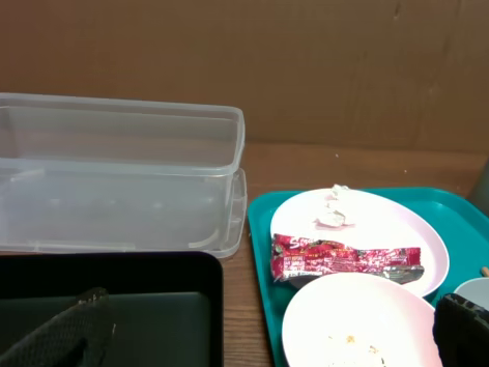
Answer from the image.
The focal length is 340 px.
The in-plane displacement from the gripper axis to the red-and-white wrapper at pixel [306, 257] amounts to 2.7 cm to the right and 11.1 cm down.
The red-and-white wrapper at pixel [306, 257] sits 20.1 cm from the gripper's fingertips.
